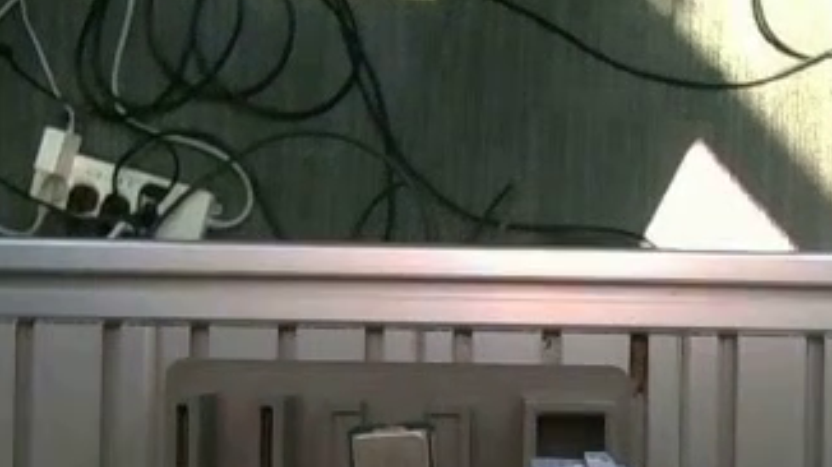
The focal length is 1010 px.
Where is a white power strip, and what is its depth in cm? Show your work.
Location: (70, 177)
Edge pixels: (37, 160), (205, 233)
Apparent span = √((205 − 37)² + (233 − 160)²) = 183 px
Physical span ≈ 22.3 cm
Depth = focal length × physical span / apparent span = 1010 × 22.3 / 183 = 123.1 cm
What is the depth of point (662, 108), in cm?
129.0
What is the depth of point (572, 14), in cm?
129.0
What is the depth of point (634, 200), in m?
1.287
